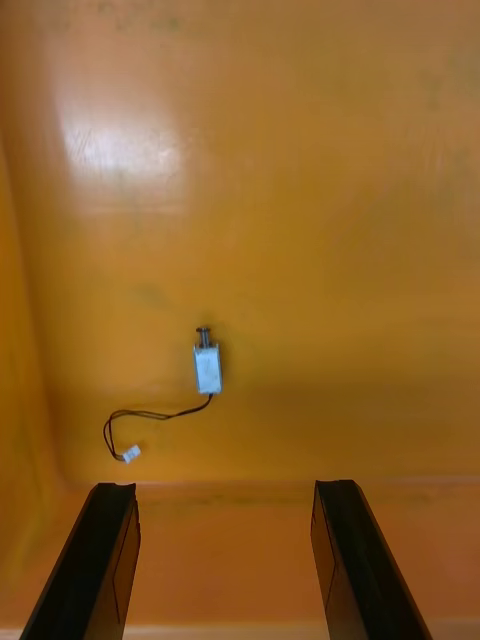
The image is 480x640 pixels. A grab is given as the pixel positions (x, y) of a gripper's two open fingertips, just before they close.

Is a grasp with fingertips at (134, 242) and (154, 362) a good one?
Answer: No

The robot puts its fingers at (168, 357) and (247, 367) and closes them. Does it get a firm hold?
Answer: Yes

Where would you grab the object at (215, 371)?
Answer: [[169, 358], [245, 354]]

